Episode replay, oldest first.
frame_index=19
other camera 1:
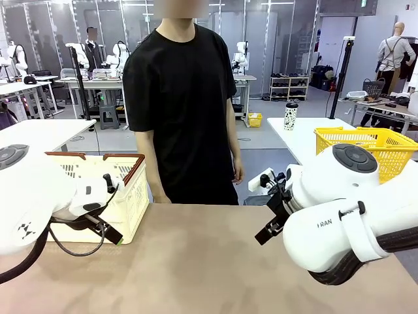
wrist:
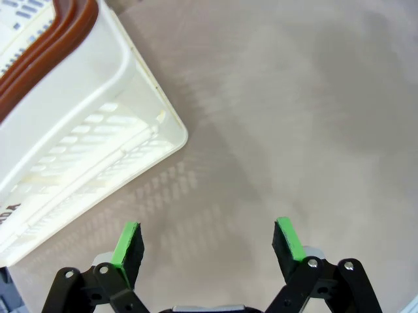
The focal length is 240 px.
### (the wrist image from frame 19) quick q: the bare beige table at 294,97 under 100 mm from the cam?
Nope.

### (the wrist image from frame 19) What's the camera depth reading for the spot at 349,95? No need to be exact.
About 248 mm.

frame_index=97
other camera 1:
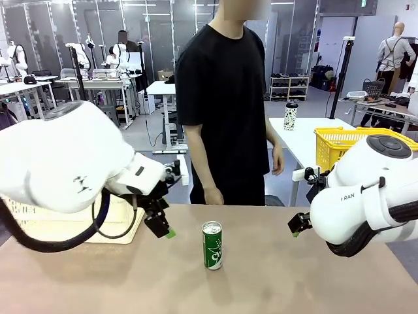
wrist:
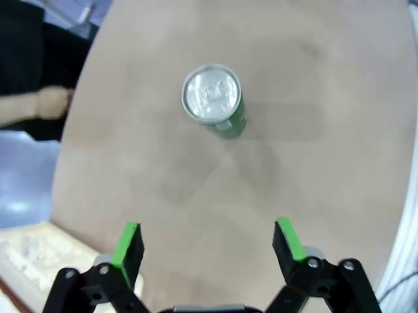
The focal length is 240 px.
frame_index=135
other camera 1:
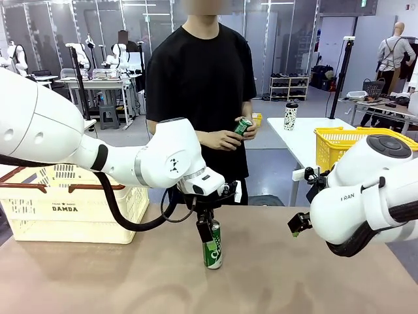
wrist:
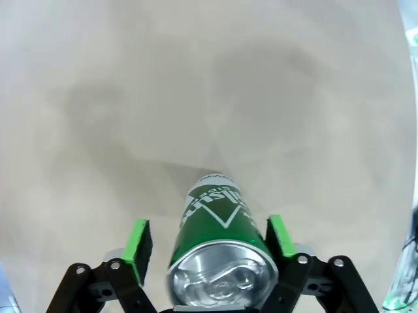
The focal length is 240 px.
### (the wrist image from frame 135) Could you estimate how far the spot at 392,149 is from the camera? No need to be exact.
About 234 mm.

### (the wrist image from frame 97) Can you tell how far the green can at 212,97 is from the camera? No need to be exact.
About 199 mm.

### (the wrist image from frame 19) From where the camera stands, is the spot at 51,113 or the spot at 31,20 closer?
The spot at 51,113.

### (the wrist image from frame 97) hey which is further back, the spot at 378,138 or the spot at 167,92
The spot at 167,92.

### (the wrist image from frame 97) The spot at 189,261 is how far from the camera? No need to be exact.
About 327 mm.

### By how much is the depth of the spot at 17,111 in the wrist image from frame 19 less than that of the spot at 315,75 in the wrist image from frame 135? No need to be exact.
148 mm.

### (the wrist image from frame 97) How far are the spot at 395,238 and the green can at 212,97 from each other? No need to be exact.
About 326 mm.

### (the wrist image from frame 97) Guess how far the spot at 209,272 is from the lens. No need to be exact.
About 319 mm.

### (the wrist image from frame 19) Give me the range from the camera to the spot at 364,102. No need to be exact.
About 244 mm.

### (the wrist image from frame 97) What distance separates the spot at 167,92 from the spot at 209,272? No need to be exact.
About 278 mm.

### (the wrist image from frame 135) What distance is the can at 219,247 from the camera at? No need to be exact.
About 96 mm.

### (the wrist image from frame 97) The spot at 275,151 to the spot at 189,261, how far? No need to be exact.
About 200 mm.

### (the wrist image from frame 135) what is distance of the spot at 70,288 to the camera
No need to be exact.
About 76 mm.

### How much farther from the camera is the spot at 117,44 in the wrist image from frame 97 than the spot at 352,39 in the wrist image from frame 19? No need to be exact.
128 mm.

